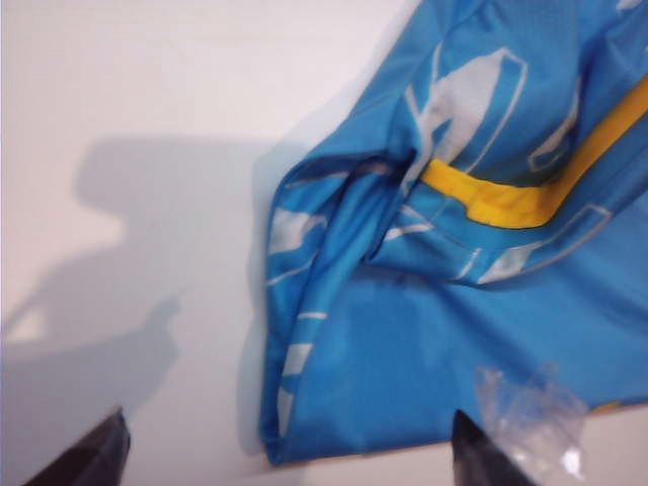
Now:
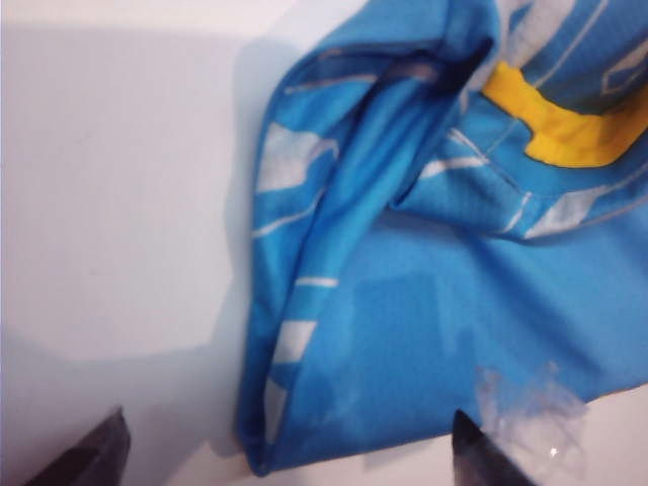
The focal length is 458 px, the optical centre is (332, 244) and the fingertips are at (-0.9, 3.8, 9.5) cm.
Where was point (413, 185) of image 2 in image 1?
[380, 245]
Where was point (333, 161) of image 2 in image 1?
[323, 230]
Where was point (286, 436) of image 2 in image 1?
[293, 430]
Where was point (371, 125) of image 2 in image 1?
[347, 205]
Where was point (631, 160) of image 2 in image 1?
[558, 221]
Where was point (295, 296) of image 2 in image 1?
[297, 326]
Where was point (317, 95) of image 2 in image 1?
[307, 187]
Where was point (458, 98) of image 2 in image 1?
[400, 186]
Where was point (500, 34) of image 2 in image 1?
[422, 145]
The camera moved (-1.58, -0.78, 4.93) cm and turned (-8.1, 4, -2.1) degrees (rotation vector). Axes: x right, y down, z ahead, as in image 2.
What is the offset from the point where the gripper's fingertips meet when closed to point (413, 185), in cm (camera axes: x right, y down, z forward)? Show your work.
Same point in image 1: (380, 245)
Lens distortion: small
Corrected for the turn = (380, 245) rotated by (8.1, -4, 2.1) degrees = (349, 181)
Disparity in x = 349 - 413 = -64 px
Pixels from centre = 349 - 332 = 17 px
Depth = (focal length × move right - pixels from centre × move ahead) / disparity = (458 × (-1.58) - 17 × 4.93) / (-64) = (-723.64 - 83.81) / (-64) = -807.45 / (-64) = 12.6 cm
Right of the camera = (x - centre x) × depth / focal length = (413 - 332) × 12.6 / 458 = 2.2 cm
Down from the camera = (y - centre y) × depth / focal length = (185 - 244) × 12.6 / 458 = -1.6 cm
Offset = (right, down, depth) - fingertips = (2.2, -1.6, 12.6) - (-0.9, 3.8, 9.5) = (3.1, -5.4, 3.1) cm
Between the fingers? no
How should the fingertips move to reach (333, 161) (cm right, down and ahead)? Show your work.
Same point in image 1: (323, 230)
Lens distortion: small
Corrected for the turn = (323, 230) rotated by (8.1, -4, 2.1) degrees = (292, 163)
Disparity in x = 292 - 333 = -41 px
Pixels from centre = 292 - 332 = -40 px
Depth = (focal length × move right - pixels from centre × move ahead) / disparity = (458 × (-1.58) - (-40) × 4.93) / (-41) = (-723.64 - (-197.2)) / (-41) = -526.44 / (-41) = 12.8 cm
Right of the camera = (x - centre x) × depth / focal length = (333 - 332) × 12.8 / 458 = 0.0 cm
Down from the camera = (y - centre y) × depth / focal length = (161 - 244) × 12.8 / 458 = -2.3 cm
Offset = (right, down, depth) - fingertips = (0.0, -2.3, 12.8) - (-0.9, 3.8, 9.5) = (0.9, -6.1, 3.3) cm
Between the fingers? no
